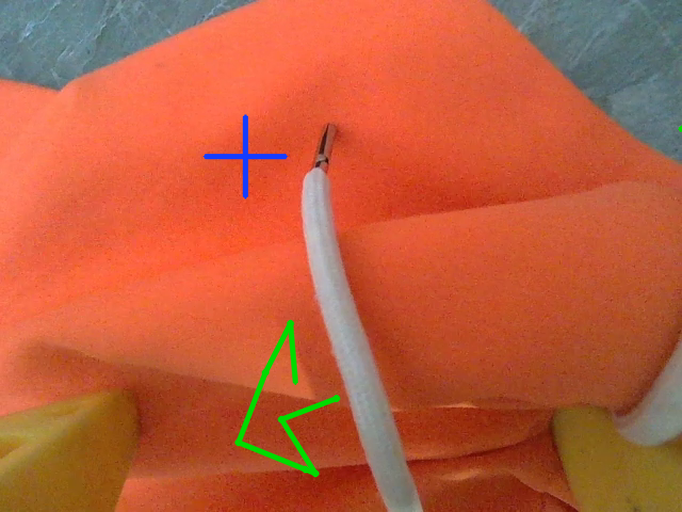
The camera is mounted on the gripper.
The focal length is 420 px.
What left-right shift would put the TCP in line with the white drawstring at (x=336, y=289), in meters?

0.002 to the left

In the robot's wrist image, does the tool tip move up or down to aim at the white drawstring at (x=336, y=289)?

up

